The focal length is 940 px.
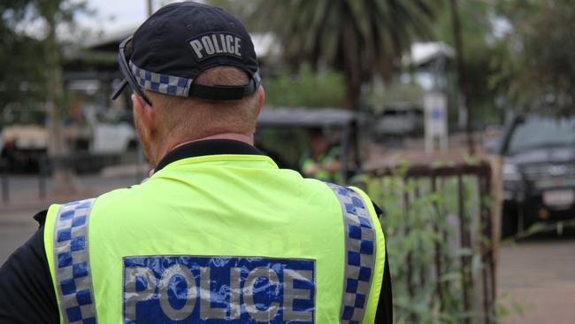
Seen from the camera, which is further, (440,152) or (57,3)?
(440,152)

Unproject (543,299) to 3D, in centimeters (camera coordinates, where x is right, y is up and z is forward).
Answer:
(207, -111, 754)

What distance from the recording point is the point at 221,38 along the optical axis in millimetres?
1844

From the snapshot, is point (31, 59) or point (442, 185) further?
point (31, 59)

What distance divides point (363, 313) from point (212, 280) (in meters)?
0.32

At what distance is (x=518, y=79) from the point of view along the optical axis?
39.6 ft

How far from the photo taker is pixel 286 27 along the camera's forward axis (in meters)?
24.4

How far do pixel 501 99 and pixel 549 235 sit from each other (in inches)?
242

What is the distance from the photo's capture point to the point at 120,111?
2722 centimetres

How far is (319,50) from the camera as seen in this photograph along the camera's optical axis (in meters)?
25.2

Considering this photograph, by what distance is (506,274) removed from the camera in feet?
28.8

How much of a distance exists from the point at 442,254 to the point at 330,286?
332 centimetres

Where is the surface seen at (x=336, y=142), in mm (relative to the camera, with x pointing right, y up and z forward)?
(613, 249, 11688)

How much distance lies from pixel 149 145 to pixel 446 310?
344 cm

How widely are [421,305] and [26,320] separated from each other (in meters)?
3.42

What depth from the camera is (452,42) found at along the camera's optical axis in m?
51.8

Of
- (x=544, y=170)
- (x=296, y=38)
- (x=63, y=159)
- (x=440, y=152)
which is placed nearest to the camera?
(x=544, y=170)

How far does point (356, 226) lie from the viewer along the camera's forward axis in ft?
6.03

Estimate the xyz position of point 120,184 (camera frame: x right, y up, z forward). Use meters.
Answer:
(-3.78, -0.51, 21.20)

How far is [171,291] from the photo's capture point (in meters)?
1.72

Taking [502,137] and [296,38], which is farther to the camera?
[296,38]

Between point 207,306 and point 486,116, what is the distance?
4709cm

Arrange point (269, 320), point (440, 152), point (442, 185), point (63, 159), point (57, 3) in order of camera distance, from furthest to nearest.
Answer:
point (440, 152)
point (63, 159)
point (57, 3)
point (442, 185)
point (269, 320)
